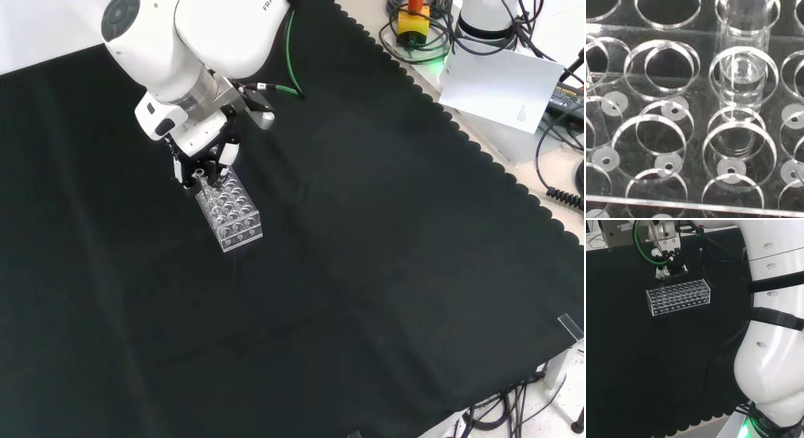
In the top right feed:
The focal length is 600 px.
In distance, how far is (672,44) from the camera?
0.179 m

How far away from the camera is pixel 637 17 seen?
18.2 centimetres

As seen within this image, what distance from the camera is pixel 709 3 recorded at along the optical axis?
18.3cm

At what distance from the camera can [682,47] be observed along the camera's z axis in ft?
0.587

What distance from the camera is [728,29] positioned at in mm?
179

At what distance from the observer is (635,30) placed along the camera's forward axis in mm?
181

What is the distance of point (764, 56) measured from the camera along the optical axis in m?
0.174

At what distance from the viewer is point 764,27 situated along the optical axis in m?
0.176

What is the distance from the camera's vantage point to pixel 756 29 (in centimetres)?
17.6
